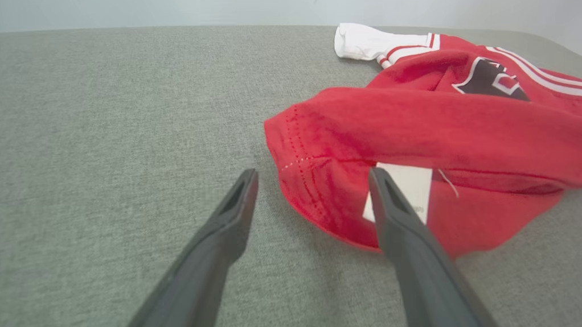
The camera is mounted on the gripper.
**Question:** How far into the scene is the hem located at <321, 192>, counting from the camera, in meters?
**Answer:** approximately 0.126 m

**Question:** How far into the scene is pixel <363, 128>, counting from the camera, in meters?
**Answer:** approximately 0.129 m

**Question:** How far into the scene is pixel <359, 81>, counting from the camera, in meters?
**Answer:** approximately 0.247 m

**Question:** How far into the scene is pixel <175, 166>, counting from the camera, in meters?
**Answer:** approximately 0.161 m

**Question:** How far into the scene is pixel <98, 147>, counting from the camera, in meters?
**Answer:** approximately 0.167 m

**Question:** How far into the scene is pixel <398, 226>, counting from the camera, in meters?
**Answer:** approximately 0.077 m

